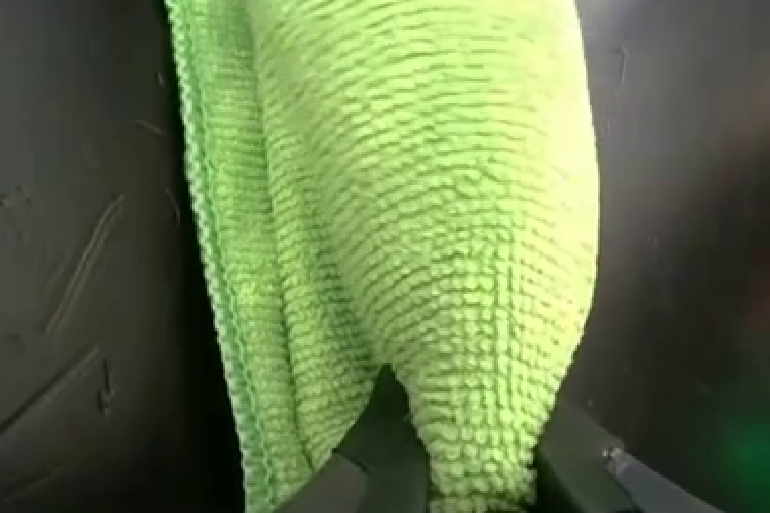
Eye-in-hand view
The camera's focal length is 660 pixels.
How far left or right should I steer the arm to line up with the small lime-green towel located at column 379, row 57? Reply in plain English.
The arm's lateral step to align the jaws with the small lime-green towel located at column 379, row 57 is 12 millimeters left.
